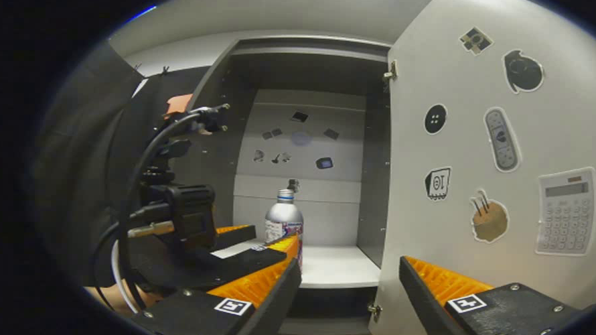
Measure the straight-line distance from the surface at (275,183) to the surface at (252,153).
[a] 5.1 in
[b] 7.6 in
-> a
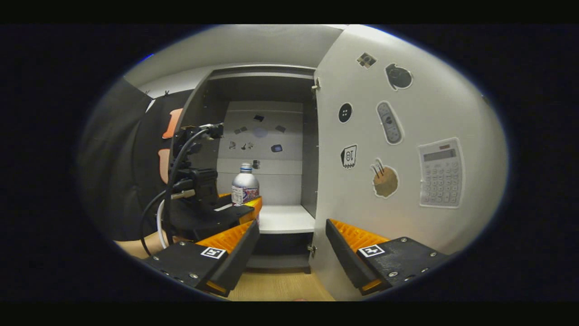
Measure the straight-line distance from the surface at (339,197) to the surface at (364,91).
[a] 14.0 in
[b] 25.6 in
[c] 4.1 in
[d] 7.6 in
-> d
